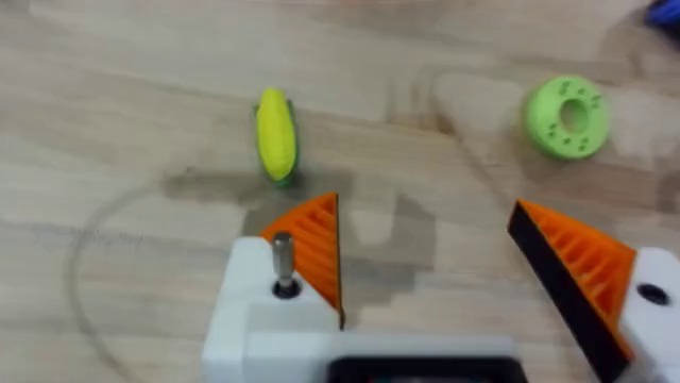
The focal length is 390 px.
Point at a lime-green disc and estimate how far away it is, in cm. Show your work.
Location: (565, 113)
Edge pixels: (525, 118), (608, 118)
Span in pixels = 608 - 525 = 83 px
Real span ≈ 9.1 cm
Depth = focal length × real span / span in pixels = 390 × 9.1 / 83 = 42.8 cm
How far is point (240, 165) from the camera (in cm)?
35.8
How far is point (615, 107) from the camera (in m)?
0.44
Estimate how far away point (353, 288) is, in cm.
37.4
